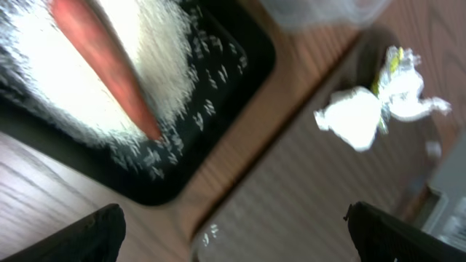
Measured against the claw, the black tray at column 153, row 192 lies left.
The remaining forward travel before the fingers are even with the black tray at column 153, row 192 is 111mm.
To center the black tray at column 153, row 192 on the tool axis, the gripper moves 80mm to the left and 84mm down.
